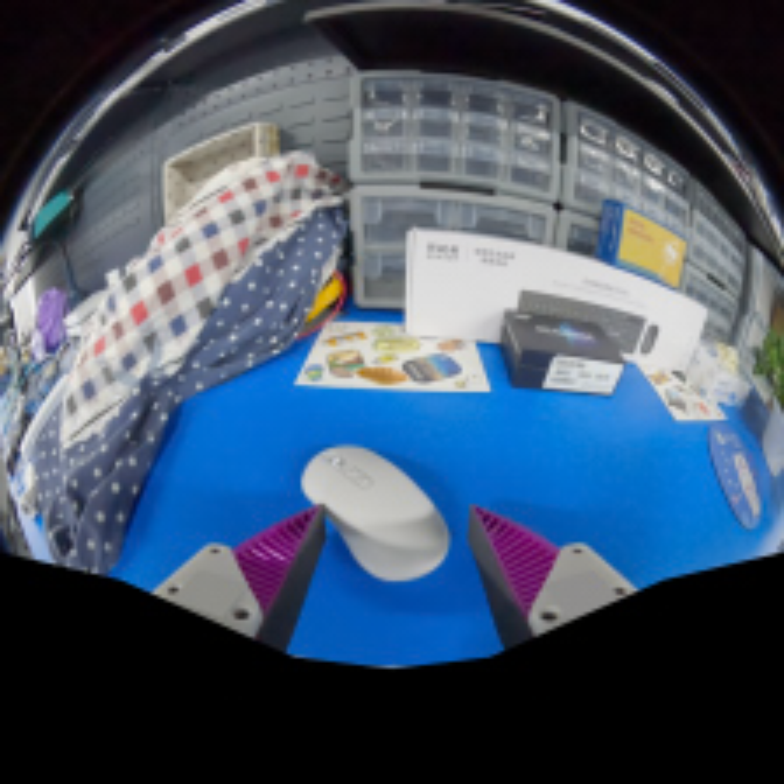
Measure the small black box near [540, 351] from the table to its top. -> 5.4 cm
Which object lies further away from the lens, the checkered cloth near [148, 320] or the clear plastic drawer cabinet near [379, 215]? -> the clear plastic drawer cabinet
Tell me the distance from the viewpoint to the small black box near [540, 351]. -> 28.9 cm
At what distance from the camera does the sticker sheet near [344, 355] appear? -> 36.4 cm
